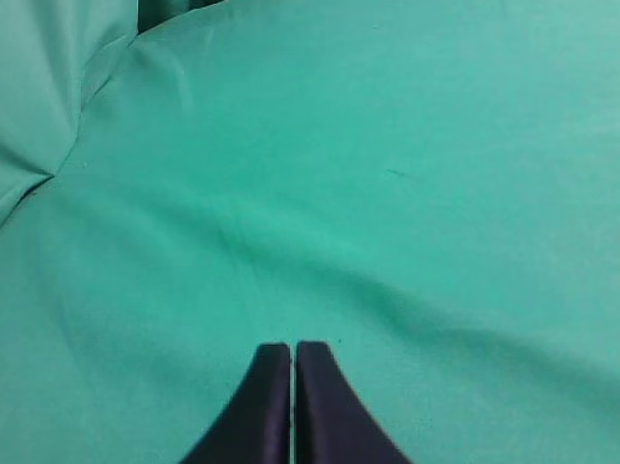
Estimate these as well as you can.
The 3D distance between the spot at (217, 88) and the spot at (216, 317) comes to 220 mm.
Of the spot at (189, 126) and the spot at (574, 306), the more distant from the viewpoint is the spot at (189, 126).
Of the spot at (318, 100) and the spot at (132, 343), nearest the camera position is the spot at (132, 343).
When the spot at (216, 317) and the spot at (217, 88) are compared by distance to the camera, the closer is the spot at (216, 317).
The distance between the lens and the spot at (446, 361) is 268 mm.
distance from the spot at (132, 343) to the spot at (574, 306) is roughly 212 mm
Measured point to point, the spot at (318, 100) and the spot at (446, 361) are 224 mm apart.
